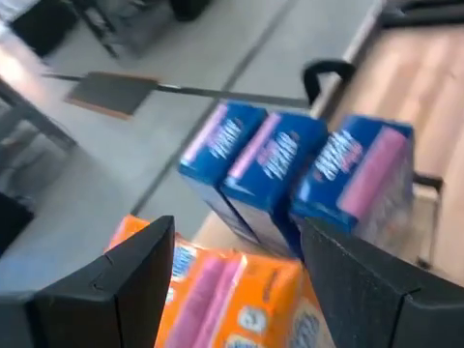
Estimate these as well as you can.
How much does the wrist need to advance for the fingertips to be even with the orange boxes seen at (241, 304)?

2.5 cm

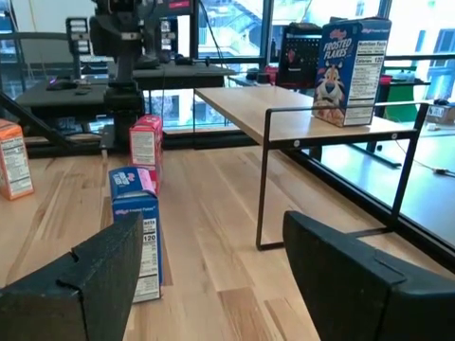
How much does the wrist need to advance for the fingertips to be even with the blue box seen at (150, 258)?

15.1 cm

